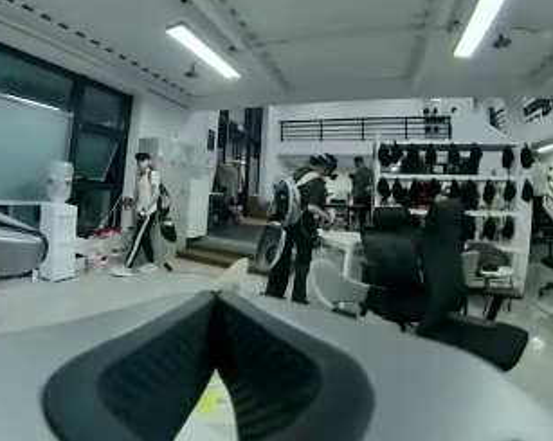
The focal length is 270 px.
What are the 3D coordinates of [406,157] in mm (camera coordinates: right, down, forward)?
(1579, -700, 3170)

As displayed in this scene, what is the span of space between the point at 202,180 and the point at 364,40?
3.24m

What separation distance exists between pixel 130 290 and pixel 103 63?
2.80 meters

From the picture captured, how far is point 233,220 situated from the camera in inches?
226.72

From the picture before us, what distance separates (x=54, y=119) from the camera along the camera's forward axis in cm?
246.1

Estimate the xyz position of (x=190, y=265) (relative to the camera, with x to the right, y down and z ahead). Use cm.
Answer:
(-118.5, 66.1, 371.9)

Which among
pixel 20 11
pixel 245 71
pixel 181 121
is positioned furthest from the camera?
pixel 181 121

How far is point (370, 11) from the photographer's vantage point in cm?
203.1

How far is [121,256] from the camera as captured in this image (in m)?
3.23

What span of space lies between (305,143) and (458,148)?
11.331 ft

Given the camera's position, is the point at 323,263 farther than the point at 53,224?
No

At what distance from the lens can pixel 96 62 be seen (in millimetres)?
2460

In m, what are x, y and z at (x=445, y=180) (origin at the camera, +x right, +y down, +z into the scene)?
(2.011, -0.389, 3.065)

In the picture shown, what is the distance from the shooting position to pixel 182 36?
1.86 metres

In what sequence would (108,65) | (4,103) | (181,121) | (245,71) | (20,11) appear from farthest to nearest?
(181,121)
(245,71)
(108,65)
(4,103)
(20,11)

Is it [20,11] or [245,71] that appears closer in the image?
[20,11]

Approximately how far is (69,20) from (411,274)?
158.66 inches

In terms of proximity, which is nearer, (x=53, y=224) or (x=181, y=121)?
(x=53, y=224)

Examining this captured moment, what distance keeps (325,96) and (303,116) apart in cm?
210.5

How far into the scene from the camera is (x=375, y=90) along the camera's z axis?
3.64m

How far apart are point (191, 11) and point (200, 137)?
296.4 centimetres

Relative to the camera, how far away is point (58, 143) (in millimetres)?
2586

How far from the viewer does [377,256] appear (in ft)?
7.23
